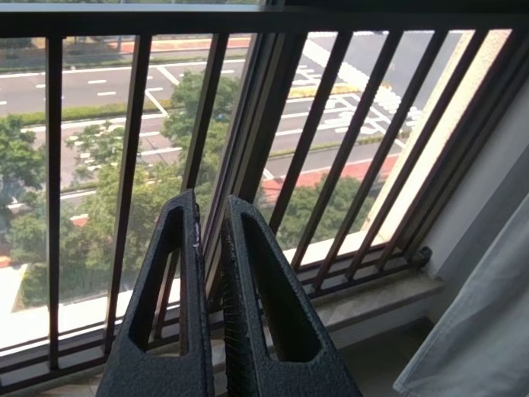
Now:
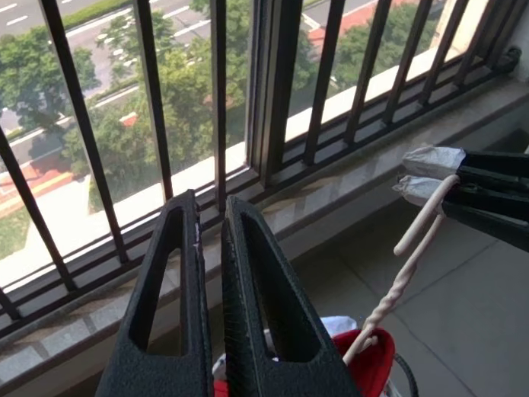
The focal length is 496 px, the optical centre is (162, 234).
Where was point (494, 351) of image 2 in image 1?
out of view
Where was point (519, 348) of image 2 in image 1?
out of view
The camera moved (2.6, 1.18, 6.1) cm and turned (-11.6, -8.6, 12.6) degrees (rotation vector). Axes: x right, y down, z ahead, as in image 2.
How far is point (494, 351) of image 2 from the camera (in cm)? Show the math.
Match in image 1: out of view, so can't triangulate
Depth by eye ≈ 130.3 cm
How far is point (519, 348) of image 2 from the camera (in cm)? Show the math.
Match in image 1: out of view, so can't triangulate
Depth by eye ≈ 129.9 cm
